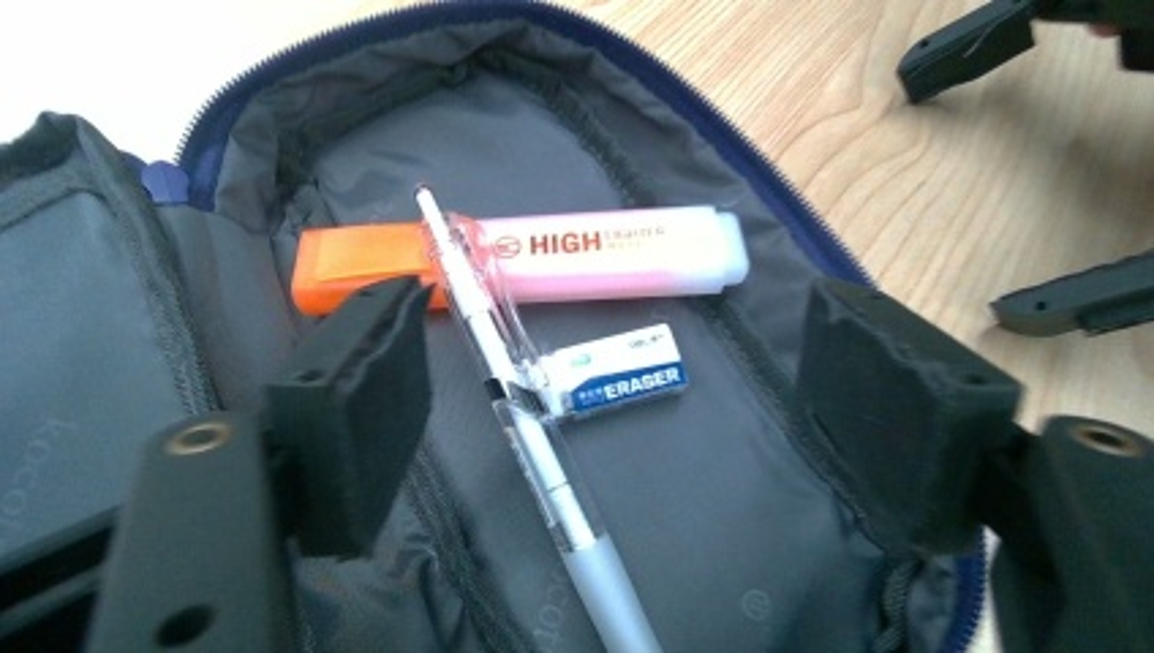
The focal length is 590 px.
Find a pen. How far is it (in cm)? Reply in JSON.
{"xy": [491, 327], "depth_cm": 14.2}
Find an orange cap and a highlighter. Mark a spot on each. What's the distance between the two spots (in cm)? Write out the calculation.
Orange cap: pixel (349, 257), depth ≈ 15.4 cm
Highlighter: pixel (638, 251), depth ≈ 15.7 cm
Gap in the image plane ≈ 7.5 cm
Depth gap = 15.7 - 15.4 = 0.3 cm
Straight-line distance = √(gap in the image plane² + depth gap²) = √(7.5² + 0.3²) = 7.5 cm
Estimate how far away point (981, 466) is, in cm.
7.3
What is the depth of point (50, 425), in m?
0.126
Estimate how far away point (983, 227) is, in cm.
20.3
